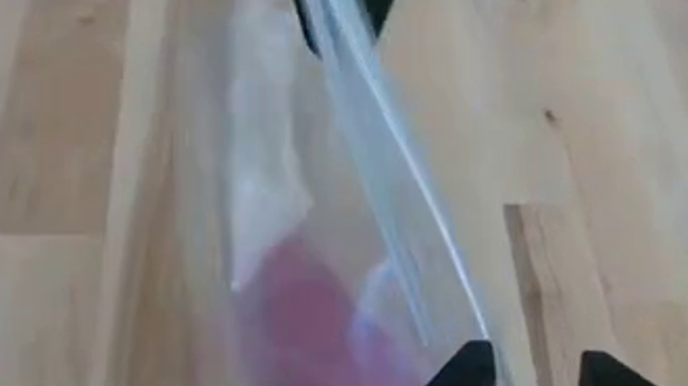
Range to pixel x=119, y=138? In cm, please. Approximately 32.3 cm.
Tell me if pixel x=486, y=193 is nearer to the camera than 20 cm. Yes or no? No.
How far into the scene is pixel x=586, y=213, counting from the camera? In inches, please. About 13.0 in.
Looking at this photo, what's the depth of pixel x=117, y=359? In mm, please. Roughly 270 mm from the viewpoint.
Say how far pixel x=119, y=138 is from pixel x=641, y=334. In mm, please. Close to 253 mm.
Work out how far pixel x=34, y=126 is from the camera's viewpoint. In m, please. Depth: 0.321 m.
